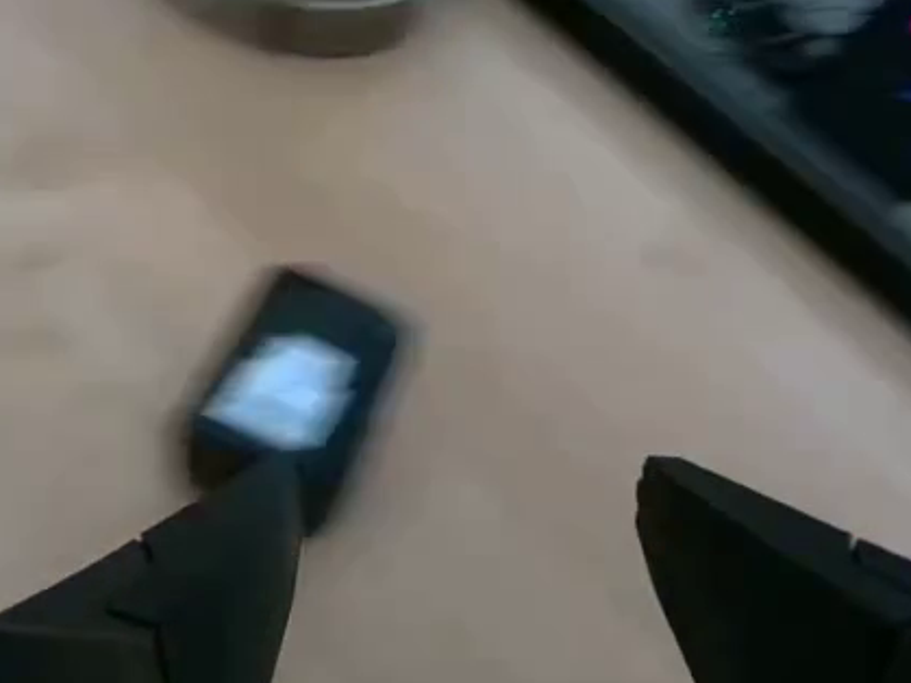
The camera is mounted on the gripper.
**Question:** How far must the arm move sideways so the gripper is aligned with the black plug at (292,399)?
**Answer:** Left: 3.0cm.

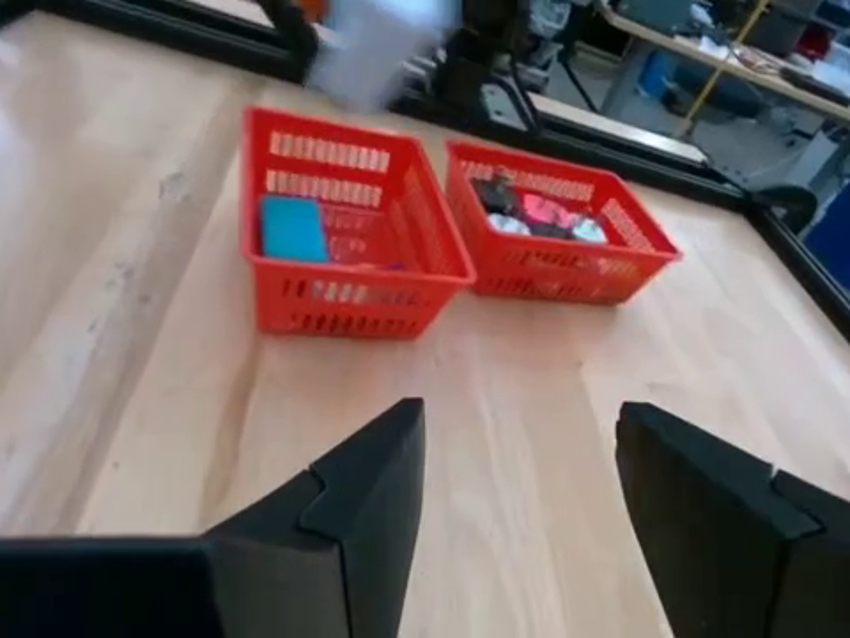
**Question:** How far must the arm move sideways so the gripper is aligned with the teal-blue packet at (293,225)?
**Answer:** Left: 11.4cm.

